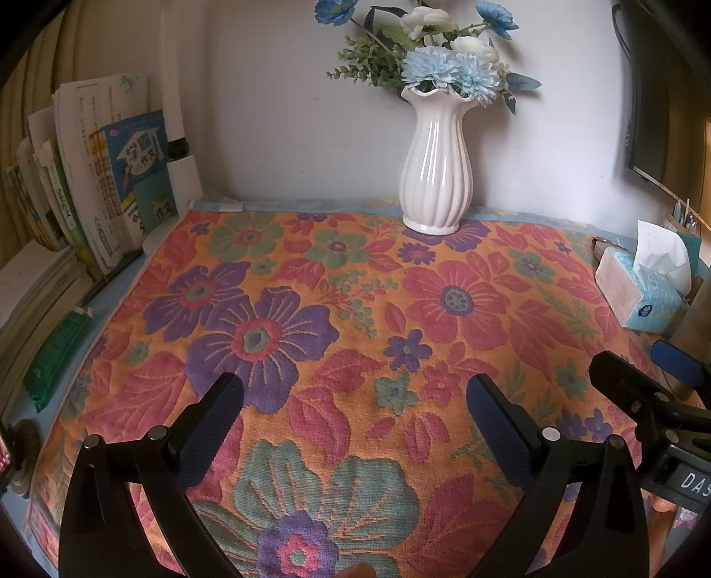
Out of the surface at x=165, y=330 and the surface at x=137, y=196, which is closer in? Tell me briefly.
Looks like the surface at x=165, y=330.

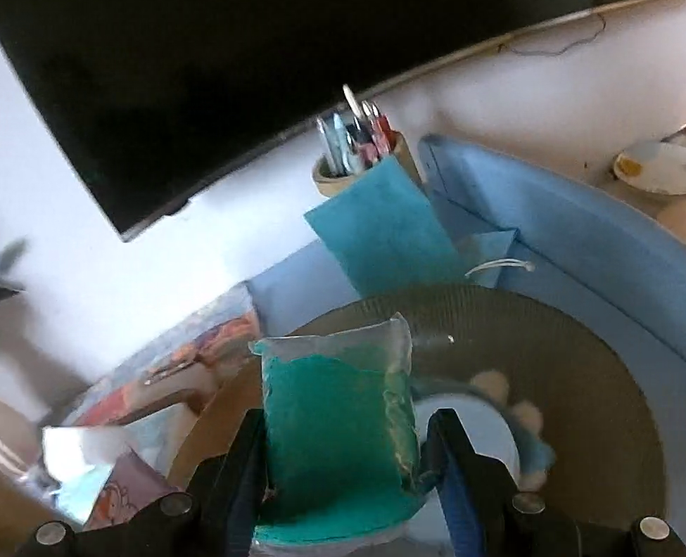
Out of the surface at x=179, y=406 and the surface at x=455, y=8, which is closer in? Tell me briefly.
Looks like the surface at x=179, y=406.

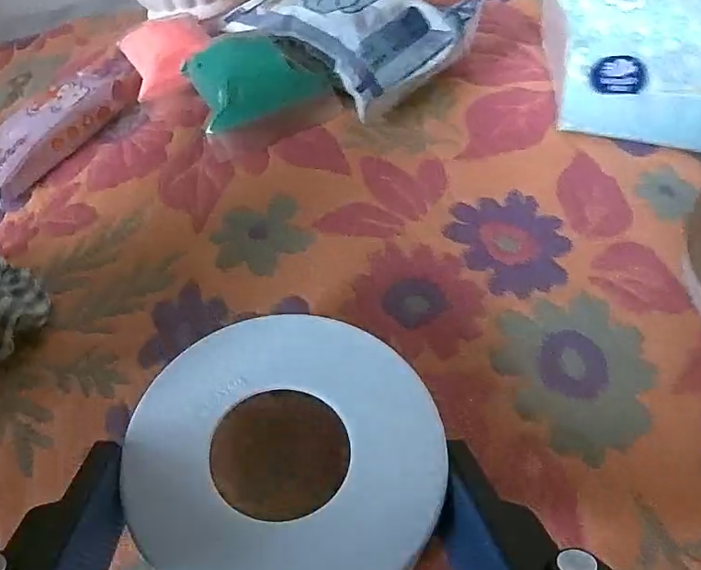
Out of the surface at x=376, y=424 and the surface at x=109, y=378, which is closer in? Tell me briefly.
Looks like the surface at x=376, y=424.

